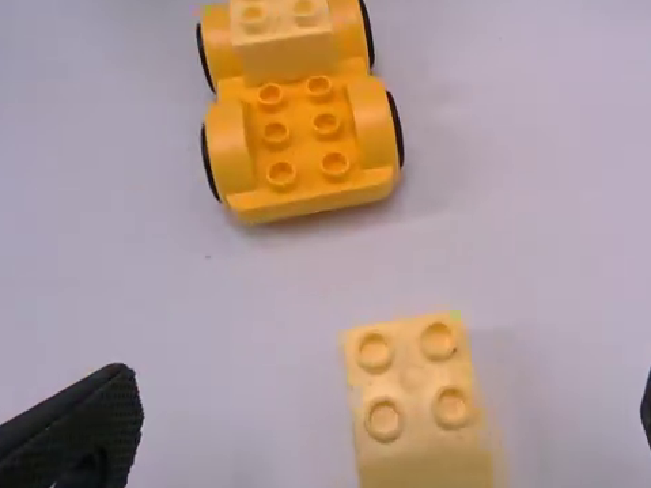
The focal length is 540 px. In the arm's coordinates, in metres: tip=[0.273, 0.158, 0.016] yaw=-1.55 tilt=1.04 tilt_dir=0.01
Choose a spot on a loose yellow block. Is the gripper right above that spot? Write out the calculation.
Loose yellow block: at (426, 462)
Spot straight below the gripper: (389, 421)
Gap right in the image ≈ 0.008 m
Gap up in the image ≈ -0.008 m
Image right, in the arm's axes = (cos(yaw), sin(yaw)) = (cos(-1.55), sin(-1.55)) = (0.021, -1.000)
Image up, in the arm's axes = (-sin(yaw), cos(yaw)) = (1.000, 0.021)
Move = gap right · image right + gap up · image up = 0.008 · (0.021, -1.000) + (-0.008) · (1.000, 0.021) = (-0.008, -0.008) m
New position = tip + move = (0.273, 0.158) + (-0.008, -0.008) = (0.265, 0.150) m
Length of the move = √((-0.008)² + (-0.008)²) = 0.011 m
Lined up (within 0.02 m)? 0.011 < 0.02, so yes
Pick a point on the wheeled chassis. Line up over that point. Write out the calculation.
Wheeled chassis: at (306, 155)
Spot straight below the gripper: (389, 421)
Gap right in the image ≈ -0.024 m
Gap up in the image ≈ 0.078 m
Image right, in the arm's axes = (cos(yaw), sin(yaw)) = (cos(-1.55), sin(-1.55)) = (0.021, -1.000)
Image up, in the arm's axes = (-sin(yaw), cos(yaw)) = (1.000, 0.021)
Move = gap right · image right + gap up · image up = -0.024 · (0.021, -1.000) + 0.078 · (1.000, 0.021) = (0.077, 0.026) m
New position = tip + move = (0.273, 0.158) + (0.077, 0.026) = (0.350, 0.184) m
Length of the move = √(0.077² + 0.026²) = 0.081 m
Already lined up (within 0.02 m)? 0.081 ≥ 0.02, so no
